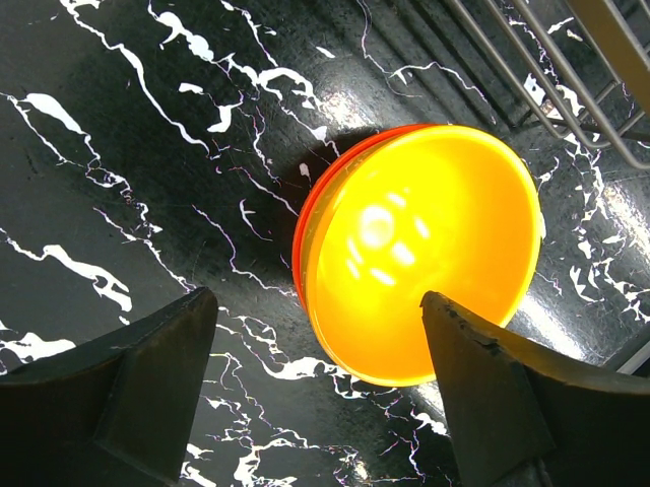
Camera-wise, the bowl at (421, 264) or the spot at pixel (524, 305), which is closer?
The bowl at (421, 264)

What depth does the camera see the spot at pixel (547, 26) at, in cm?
21.4 centimeters

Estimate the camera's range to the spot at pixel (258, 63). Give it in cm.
19.4 centimeters

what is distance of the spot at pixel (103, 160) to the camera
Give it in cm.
19.5 centimeters

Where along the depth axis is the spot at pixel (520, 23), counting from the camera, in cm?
21.1 centimeters

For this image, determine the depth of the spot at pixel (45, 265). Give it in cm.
20.3 centimeters

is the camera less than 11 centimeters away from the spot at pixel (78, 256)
No

